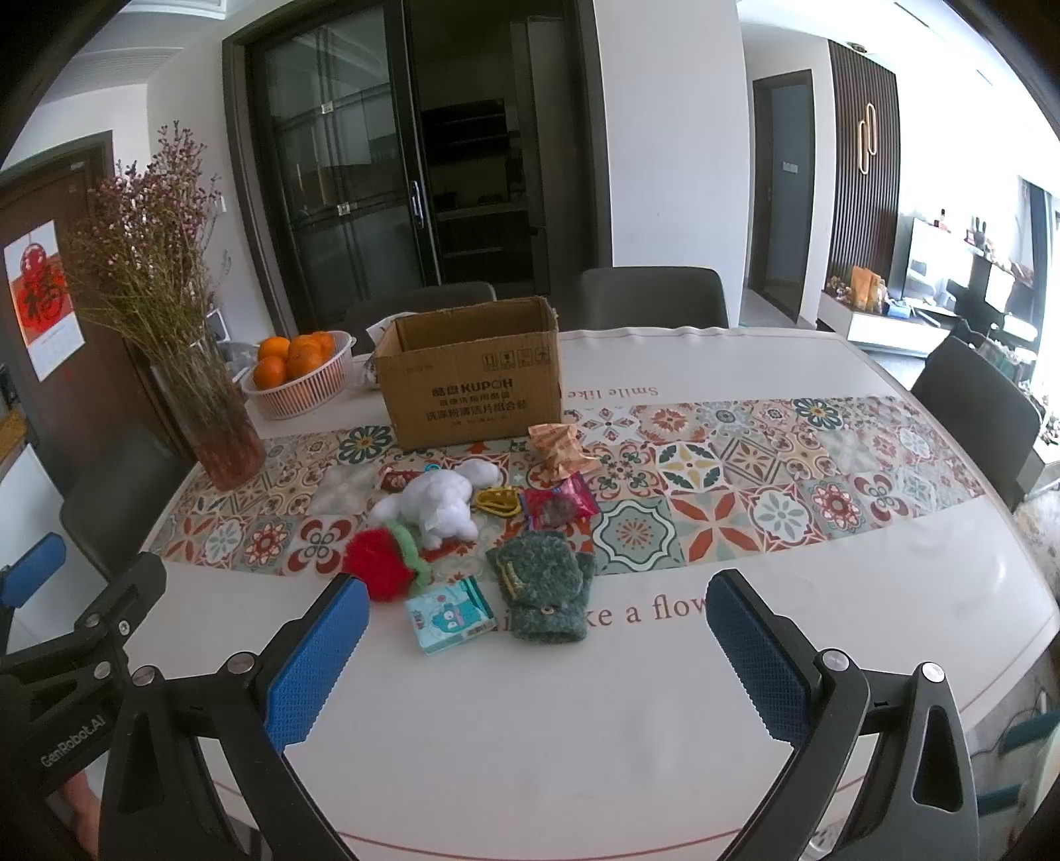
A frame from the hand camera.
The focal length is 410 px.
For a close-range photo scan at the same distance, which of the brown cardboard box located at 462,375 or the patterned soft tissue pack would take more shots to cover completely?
the brown cardboard box
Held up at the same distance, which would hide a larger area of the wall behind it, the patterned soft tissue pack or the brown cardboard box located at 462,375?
the brown cardboard box
